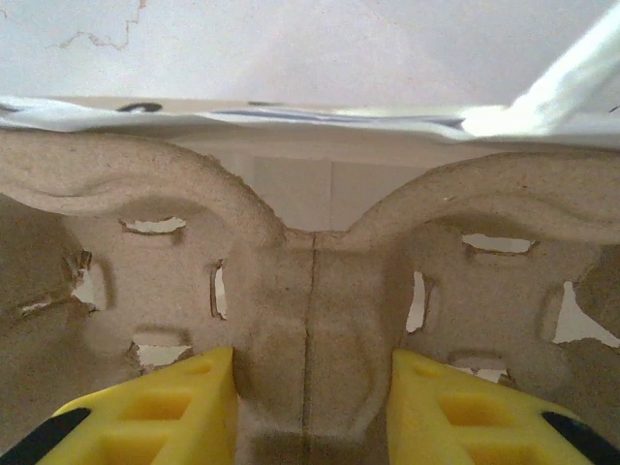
From where this photo was taken, how far away is pixel (419, 211)? approx. 7.4 centimeters
Please tell me the depth of the pulp cup carrier at (310, 281) as seen from the camera. approx. 8.3 centimeters
Now find how far pixel (480, 178) is from the pulp cup carrier at (310, 281). approx. 4.0 centimeters
How far is pixel (498, 75) from me, looking through this camera? approx. 27.3 centimeters
Report the depth value at pixel (595, 30). approx. 25.6 centimeters
quick q: pixel (480, 178) farther from cam than pixel (402, 282)? Return a boolean. false
What's the camera depth reading for pixel (268, 253)? approx. 8.3 centimeters
